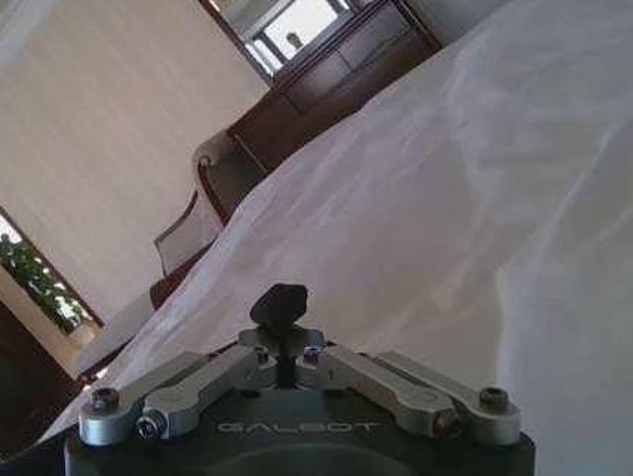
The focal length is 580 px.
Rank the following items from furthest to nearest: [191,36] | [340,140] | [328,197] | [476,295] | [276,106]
[191,36]
[276,106]
[340,140]
[328,197]
[476,295]

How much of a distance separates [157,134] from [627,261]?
384.5cm

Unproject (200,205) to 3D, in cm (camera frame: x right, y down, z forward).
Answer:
(-77.8, -21.9, 384.0)

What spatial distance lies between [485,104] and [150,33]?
3431mm

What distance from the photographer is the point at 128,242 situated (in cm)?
421.7

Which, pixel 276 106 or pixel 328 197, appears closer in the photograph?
pixel 328 197

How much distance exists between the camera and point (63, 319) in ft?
17.120

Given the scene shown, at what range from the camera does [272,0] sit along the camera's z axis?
3312 mm

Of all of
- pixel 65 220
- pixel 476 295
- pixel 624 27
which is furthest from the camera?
pixel 65 220

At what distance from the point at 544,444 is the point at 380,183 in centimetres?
43.0

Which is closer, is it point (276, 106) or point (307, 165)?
point (307, 165)

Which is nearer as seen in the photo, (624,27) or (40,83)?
(624,27)

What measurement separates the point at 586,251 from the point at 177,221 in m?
3.892

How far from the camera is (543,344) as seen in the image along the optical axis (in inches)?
9.53

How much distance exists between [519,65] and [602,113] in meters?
0.220

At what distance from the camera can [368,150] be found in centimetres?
85.7

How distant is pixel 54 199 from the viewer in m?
4.204

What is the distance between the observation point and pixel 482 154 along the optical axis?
0.484m

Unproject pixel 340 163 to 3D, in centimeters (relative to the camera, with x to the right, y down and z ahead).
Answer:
(3.5, -11.6, 91.0)

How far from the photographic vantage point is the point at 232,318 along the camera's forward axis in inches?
22.97

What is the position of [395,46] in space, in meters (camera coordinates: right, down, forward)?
(0.383, -0.943, 2.869)

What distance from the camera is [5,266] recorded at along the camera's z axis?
4.974 m

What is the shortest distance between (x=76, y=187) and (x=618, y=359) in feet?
14.326
